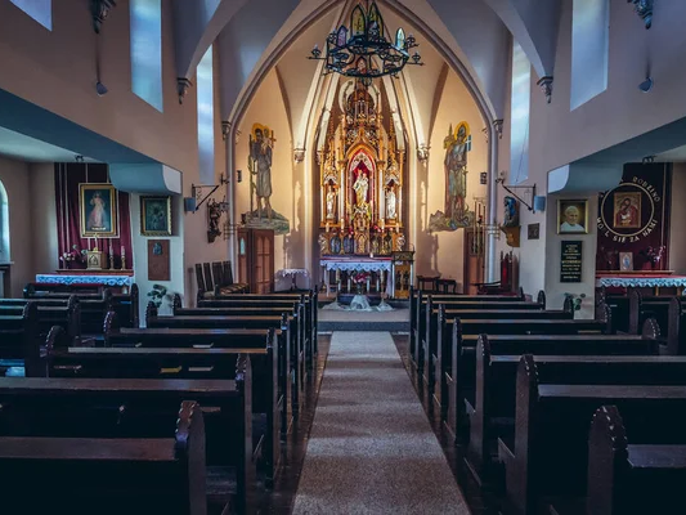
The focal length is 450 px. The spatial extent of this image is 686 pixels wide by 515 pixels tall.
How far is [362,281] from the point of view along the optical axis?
42.4 feet

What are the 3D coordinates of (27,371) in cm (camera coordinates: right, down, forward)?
(-355, 128, 509)

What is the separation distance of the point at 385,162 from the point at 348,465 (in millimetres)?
12530

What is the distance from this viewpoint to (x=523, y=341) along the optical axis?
3.59 meters

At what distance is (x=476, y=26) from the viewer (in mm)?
9813

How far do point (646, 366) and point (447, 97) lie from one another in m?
12.7

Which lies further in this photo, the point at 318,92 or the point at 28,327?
the point at 318,92

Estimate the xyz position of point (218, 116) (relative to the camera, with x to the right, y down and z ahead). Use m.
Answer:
(-2.91, -3.29, 10.49)

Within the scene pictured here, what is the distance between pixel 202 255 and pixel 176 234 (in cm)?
128

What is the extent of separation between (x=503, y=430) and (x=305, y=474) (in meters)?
1.51

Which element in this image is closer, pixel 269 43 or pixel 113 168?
pixel 113 168

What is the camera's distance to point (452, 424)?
4077 mm

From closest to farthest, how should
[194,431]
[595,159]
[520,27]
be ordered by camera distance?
1. [194,431]
2. [595,159]
3. [520,27]

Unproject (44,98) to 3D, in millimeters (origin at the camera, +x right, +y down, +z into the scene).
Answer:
(-2921, -1556, 4422)

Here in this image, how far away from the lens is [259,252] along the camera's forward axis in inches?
517

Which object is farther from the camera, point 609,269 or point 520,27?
point 609,269

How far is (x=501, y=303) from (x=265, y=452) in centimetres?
392

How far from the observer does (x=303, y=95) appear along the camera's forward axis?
1437cm

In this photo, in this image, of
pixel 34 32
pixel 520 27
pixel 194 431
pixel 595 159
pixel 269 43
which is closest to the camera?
pixel 194 431

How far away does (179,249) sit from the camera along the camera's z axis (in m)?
8.27

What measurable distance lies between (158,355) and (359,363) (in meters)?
3.94

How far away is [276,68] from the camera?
45.0 feet

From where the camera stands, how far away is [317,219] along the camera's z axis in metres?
15.7
